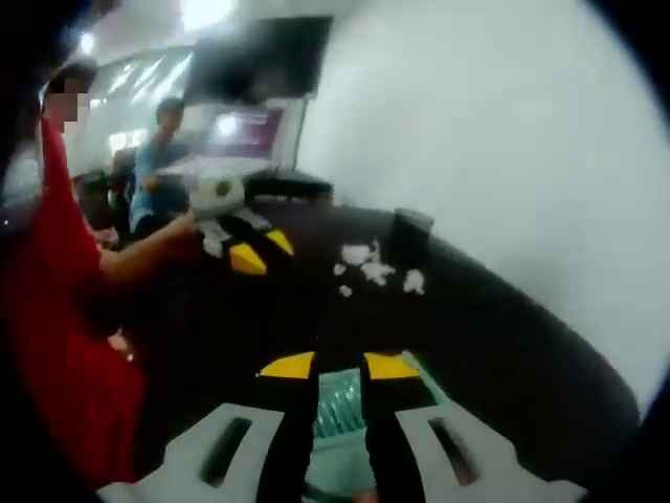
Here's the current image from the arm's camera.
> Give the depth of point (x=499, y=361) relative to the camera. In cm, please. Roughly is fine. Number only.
20
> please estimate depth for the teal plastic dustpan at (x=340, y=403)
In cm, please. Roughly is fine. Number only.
15
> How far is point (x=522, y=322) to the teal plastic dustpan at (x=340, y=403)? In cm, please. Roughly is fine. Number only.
36
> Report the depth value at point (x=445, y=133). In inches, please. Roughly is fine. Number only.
24
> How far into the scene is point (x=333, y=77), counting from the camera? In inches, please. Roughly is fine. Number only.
56
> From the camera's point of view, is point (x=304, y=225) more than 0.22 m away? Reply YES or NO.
YES
